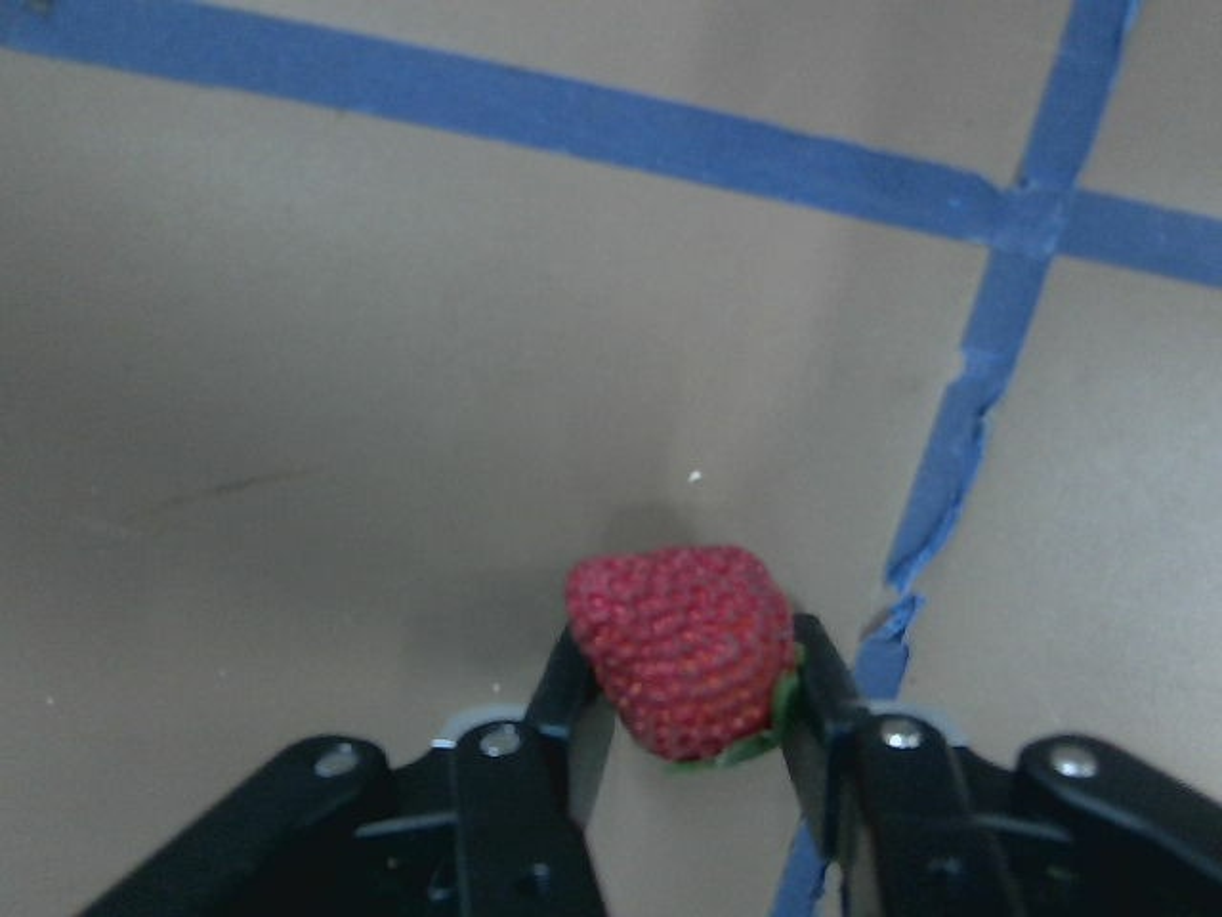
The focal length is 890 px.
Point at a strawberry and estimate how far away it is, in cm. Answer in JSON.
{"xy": [680, 629], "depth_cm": 12.8}
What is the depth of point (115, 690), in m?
0.145
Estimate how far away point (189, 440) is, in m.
0.132
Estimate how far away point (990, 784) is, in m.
0.104
